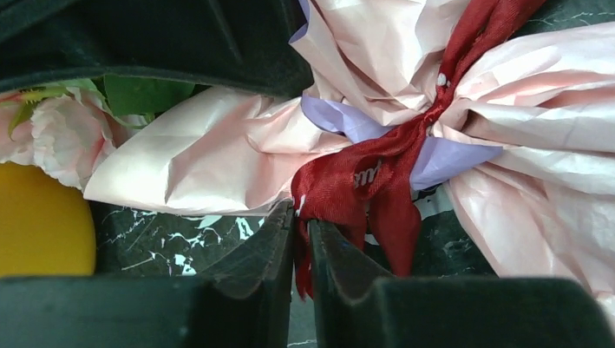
Find the depth of pixel column 574, row 227. In centimetres, please.
Approx. 10.4cm
I want to know how far pixel column 610, row 159 is from the camera. In centimetres, please.
Approx. 8.9cm
How far does pixel column 41, row 193 lie from the point of view of this shot? In centimetres, please.
Approx. 20.6cm
At what distance from the camera does pixel column 574, row 238 appear? In centimetres, please.
Approx. 10.6cm
Between pixel column 138, row 345 and pixel column 578, row 104, how much farther out is the latter? In centimetres, please.
Approx. 5.9cm
